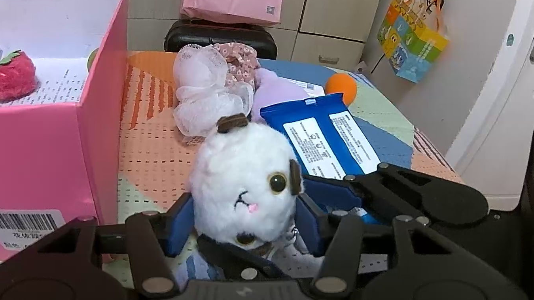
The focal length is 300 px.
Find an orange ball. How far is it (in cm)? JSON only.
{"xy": [339, 82], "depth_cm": 33.4}
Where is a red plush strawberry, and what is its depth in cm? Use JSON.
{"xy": [12, 78], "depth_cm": 22.5}
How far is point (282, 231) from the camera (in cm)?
14.2
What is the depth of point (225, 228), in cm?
13.6
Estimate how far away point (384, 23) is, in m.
0.938
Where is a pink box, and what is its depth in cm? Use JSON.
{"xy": [9, 173], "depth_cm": 8.7}
